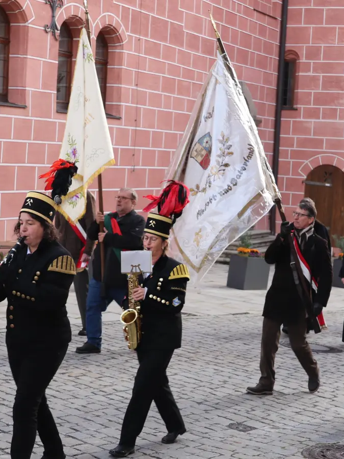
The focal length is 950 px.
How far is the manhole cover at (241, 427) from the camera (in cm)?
766.4
